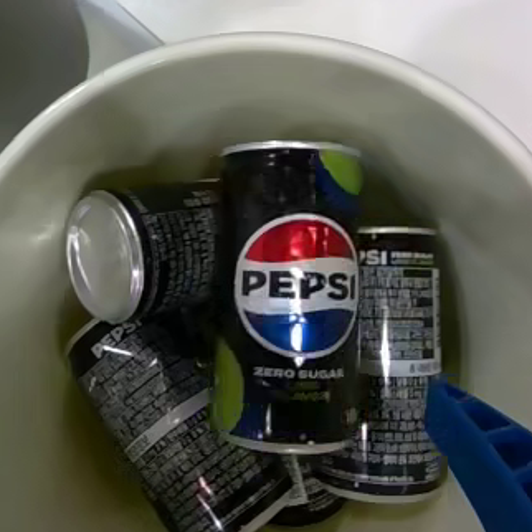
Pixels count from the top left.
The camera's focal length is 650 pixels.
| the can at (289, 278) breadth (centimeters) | 5.1 |
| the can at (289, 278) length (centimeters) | 10.9 |
